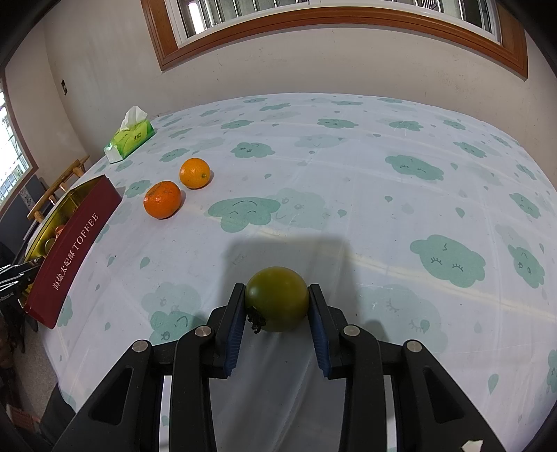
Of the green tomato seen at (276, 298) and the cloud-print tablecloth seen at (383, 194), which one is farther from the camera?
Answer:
cloud-print tablecloth
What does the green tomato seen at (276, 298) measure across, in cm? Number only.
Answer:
3.2
